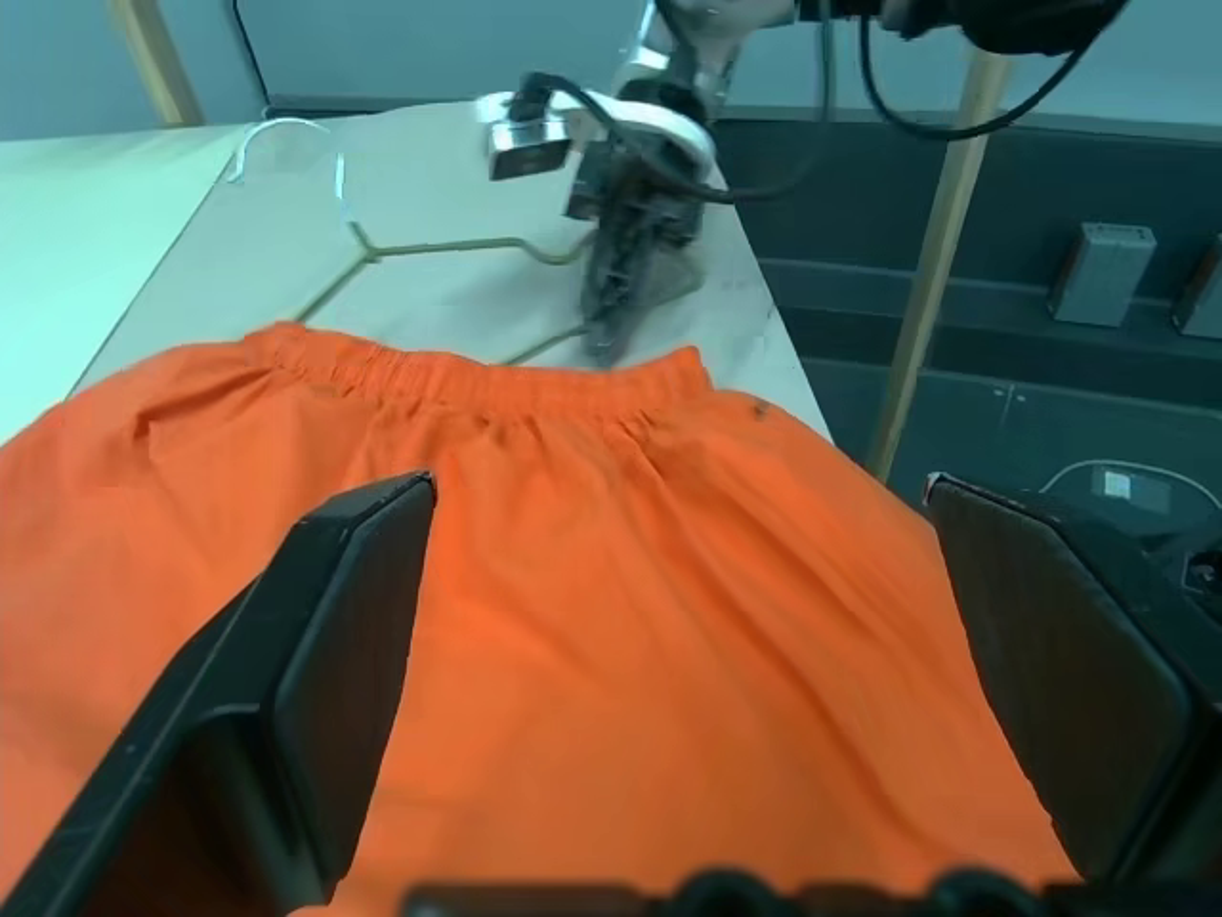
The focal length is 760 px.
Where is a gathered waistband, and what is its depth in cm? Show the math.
Location: (350, 363)
Opposite edges: (253, 359), (711, 387)
Size in pixels = sqrt((711 - 253)**2 + (387 - 359)**2) = 459 px
Physical size ~ 20.8 cm
Distance from the camera = focal length * physical size / size in pixels = 760 * 20.8 / 459 = 34.4 cm
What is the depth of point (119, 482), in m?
0.30
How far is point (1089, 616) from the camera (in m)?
0.07
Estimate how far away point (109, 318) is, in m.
0.46
